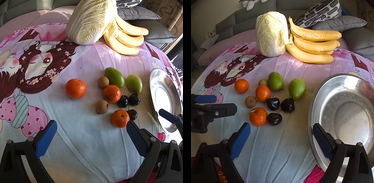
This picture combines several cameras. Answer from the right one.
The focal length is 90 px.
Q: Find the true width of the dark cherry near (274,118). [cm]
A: 2.8 cm
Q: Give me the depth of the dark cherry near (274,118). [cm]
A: 15.2 cm
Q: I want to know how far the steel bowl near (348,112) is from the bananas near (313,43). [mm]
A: 212 mm
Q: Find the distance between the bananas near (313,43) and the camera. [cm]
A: 20.7 cm
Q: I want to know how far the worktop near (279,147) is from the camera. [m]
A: 0.135 m
